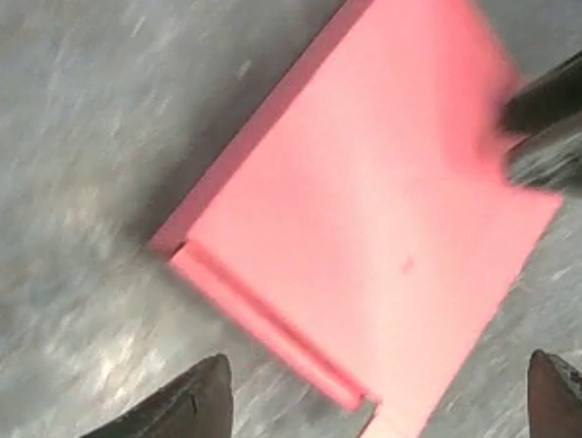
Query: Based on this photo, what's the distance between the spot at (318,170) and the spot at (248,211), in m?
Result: 0.025
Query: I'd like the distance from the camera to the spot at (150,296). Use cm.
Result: 22.9
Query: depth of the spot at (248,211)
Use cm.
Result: 21.4
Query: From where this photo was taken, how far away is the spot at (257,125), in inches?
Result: 9.0
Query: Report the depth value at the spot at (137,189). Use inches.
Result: 8.9
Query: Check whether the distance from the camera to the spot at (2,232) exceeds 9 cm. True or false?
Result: True.
